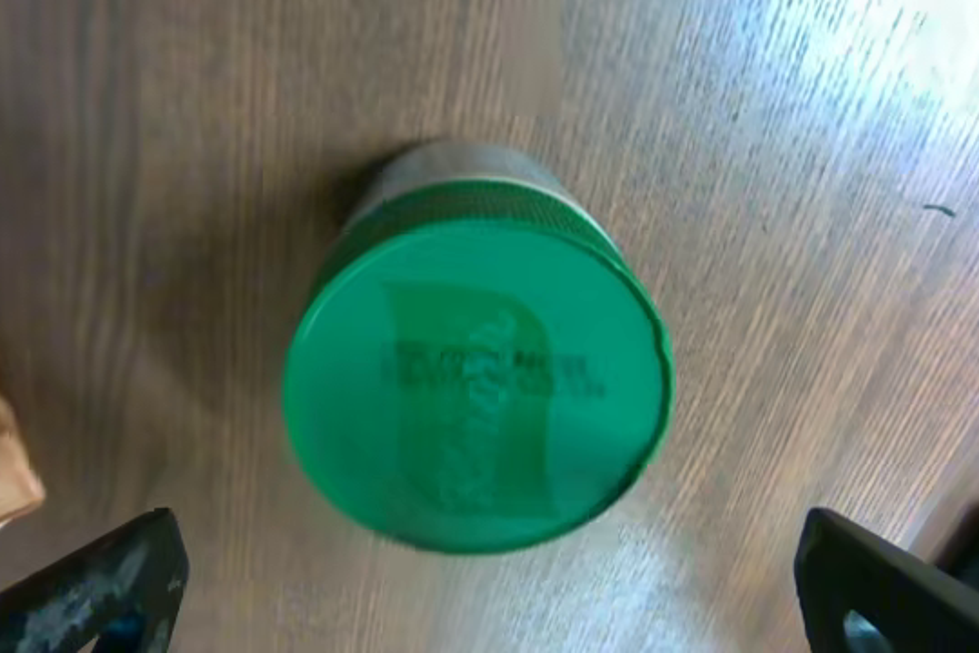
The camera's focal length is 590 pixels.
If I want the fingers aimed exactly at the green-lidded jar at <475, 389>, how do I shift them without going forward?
Approximately 0.00 metres to the left and 0.02 metres up.

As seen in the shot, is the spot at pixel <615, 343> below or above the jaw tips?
The spot at pixel <615, 343> appears above the jaw tips in the shot.

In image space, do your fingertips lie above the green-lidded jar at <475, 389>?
No.

